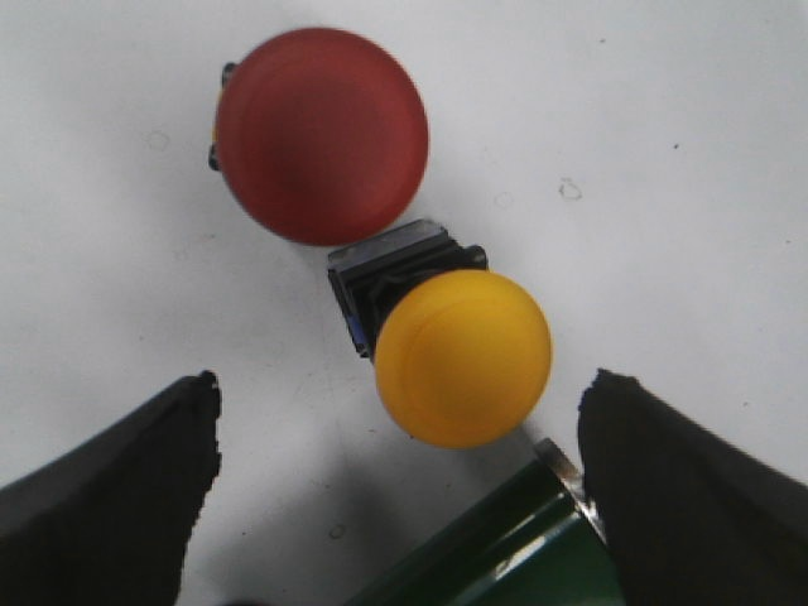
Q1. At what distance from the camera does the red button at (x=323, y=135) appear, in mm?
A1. Roughly 108 mm.

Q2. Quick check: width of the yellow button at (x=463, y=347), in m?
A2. 0.038 m or so.

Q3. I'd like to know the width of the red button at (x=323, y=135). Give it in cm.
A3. I'd say 3.7 cm.

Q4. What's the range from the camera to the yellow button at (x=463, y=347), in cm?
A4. About 12.6 cm from the camera.

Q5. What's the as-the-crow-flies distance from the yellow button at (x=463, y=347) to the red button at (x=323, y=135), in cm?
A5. Somewhere around 5.0 cm.

